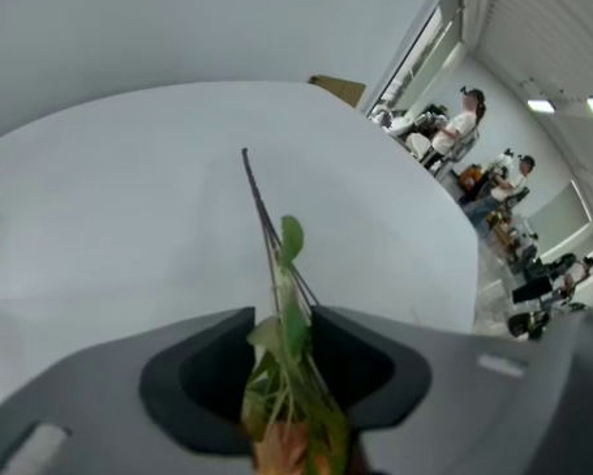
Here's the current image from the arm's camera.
<question>What's the distance from my viewpoint to the spot at (206,38) (mm)?</question>
<answer>307 mm</answer>
<question>In this picture, how far from the camera is the spot at (412,172) (mm)?</question>
<answer>378 mm</answer>
<question>Need to know if the spot at (144,289) is further from the camera than the spot at (121,84). Return a boolean.</question>
<answer>false</answer>
<question>depth of the spot at (365,185)
Use mm.</question>
<answer>288 mm</answer>
<question>At what distance from the camera does the spot at (355,46) appear (mm)?</question>
<answer>683 mm</answer>
